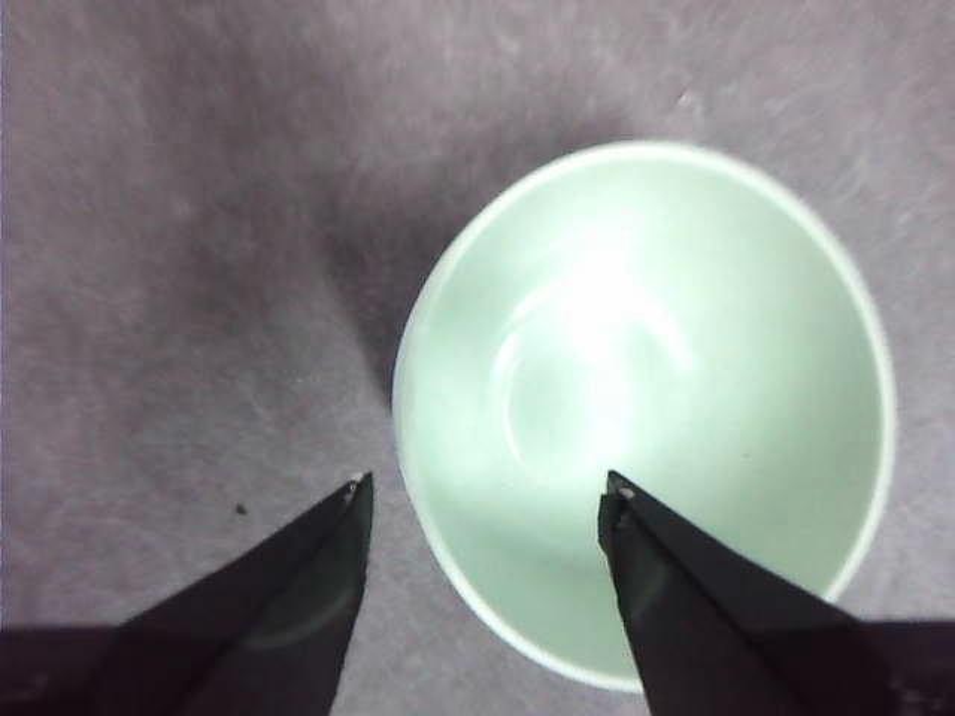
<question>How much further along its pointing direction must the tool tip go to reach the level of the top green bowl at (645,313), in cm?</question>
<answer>12.7 centimetres</answer>
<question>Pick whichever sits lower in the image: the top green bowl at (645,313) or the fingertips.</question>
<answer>the fingertips</answer>
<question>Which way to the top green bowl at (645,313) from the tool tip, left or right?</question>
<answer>right</answer>
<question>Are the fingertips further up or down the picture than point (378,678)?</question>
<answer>up</answer>
